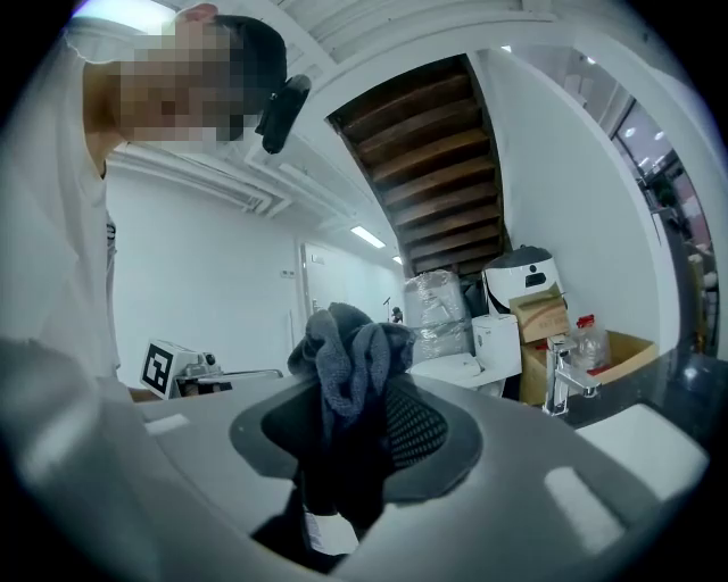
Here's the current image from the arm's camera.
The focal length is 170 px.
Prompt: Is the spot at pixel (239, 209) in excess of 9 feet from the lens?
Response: No.

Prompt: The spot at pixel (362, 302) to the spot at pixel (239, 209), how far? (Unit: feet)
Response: 8.5 feet.

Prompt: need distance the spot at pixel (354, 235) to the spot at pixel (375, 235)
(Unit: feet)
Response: 2.5 feet.

